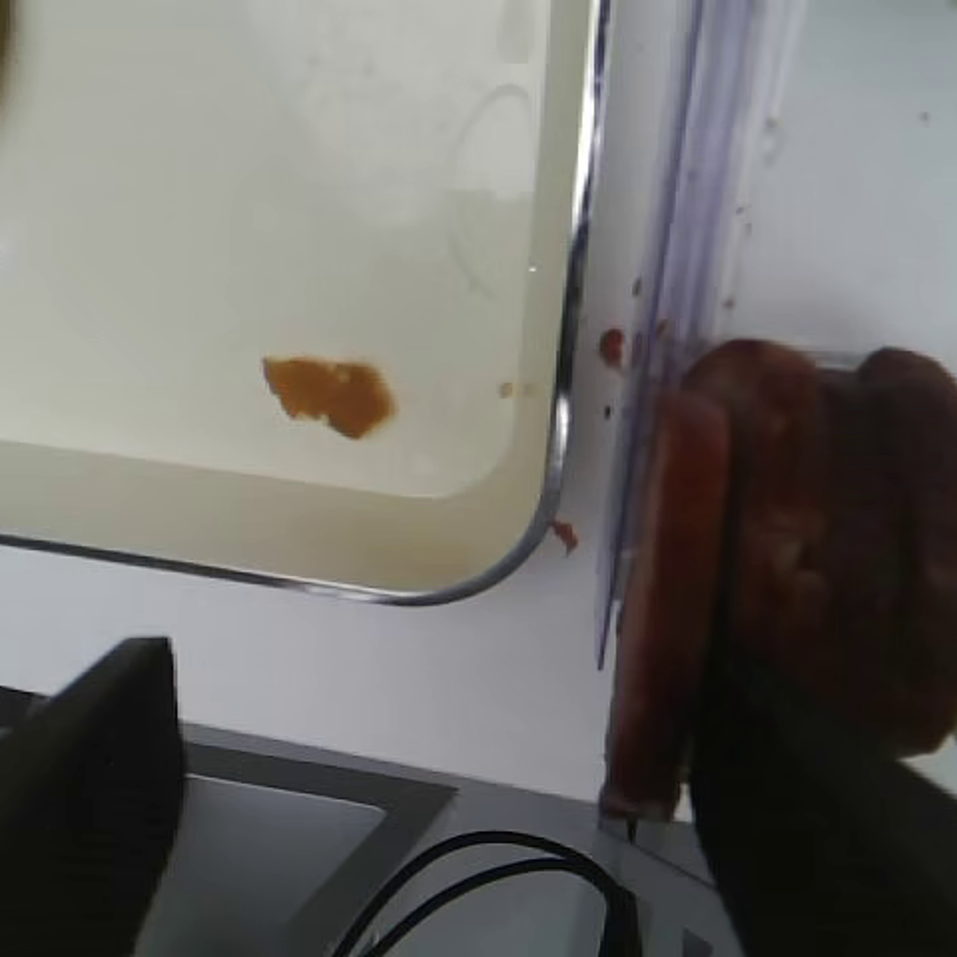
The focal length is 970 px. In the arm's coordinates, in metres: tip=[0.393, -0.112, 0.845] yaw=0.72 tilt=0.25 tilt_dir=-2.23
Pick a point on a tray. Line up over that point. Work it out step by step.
Tray: at (200, 190)
Where the gripper would land: (517, 494)
Offset right in the picture ≈ -0.063 m
Offset up in the picture ≈ 0.048 m
Picture right, in the arm's axes = (cos(yaw), sin(yaw)) = (cos(0.72), sin(0.72)) = (0.752, 0.659)
Picture up, in the arm's axes = (-sin(yaw), cos(yaw)) = (-0.659, 0.752)
Move = offset right · picture right + offset up · picture up = -0.063 · (0.752, 0.659) + 0.048 · (-0.659, 0.752) = (-0.079, -0.005) m
Goal = tip + move = (0.393, -0.112) + (-0.079, -0.005) = (0.314, -0.117) m
Length of the move = √((-0.079)² + (-0.005)²) = 0.079 m
Lined up before the move (within 0.02 m)? 0.079 ≥ 0.02, so no
